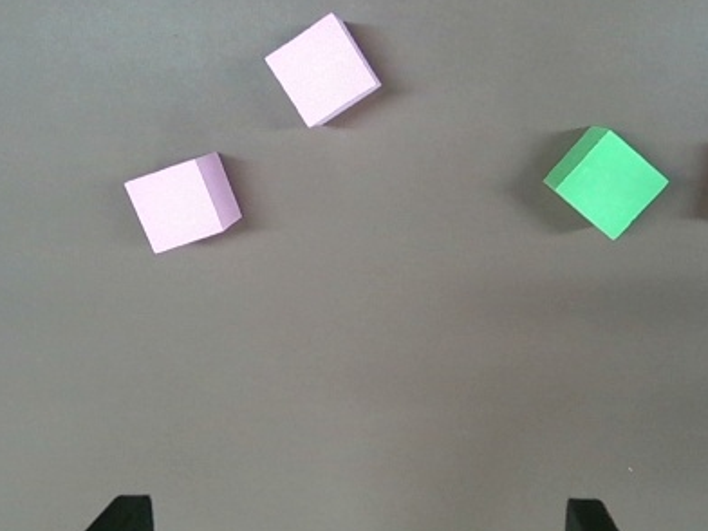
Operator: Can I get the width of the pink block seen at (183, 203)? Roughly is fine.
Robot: 0.08 m
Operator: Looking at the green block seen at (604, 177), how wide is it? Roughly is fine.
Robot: 0.07 m
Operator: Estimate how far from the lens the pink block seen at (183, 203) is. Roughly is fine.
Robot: 0.54 m
